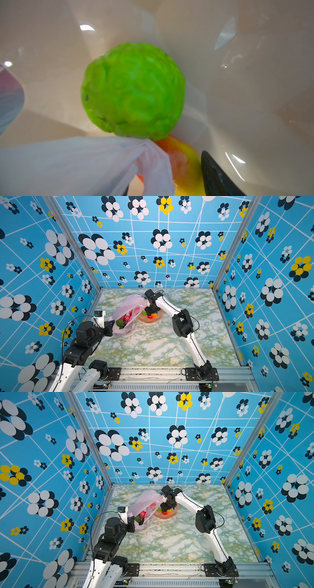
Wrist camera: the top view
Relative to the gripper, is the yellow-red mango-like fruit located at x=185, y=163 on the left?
no
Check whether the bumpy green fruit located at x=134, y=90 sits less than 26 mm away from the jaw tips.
no
